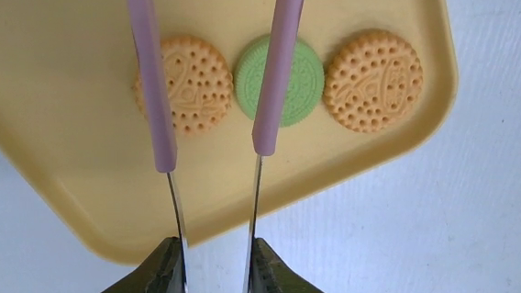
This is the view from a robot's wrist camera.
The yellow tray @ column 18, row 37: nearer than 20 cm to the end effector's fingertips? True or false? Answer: True.
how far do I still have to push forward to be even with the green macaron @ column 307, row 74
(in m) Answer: 0.089 m or so.
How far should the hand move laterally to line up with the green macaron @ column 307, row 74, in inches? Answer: For the green macaron @ column 307, row 74: 1.7 in to the right.
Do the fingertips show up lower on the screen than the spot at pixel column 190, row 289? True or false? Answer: False.
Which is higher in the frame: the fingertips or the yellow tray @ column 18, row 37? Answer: The yellow tray @ column 18, row 37 is higher in the frame.
